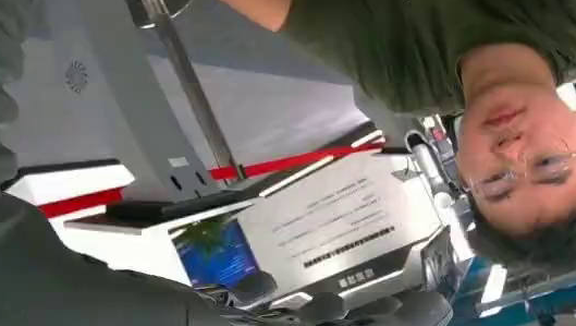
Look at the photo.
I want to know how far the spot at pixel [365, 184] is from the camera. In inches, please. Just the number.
243.8

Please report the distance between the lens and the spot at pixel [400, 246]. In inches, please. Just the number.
238.4

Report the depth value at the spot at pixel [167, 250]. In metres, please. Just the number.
3.664

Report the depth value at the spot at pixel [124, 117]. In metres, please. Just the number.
1.347

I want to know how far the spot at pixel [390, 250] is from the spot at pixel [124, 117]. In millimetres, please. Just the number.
5226

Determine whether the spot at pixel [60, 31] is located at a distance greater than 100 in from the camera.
No.

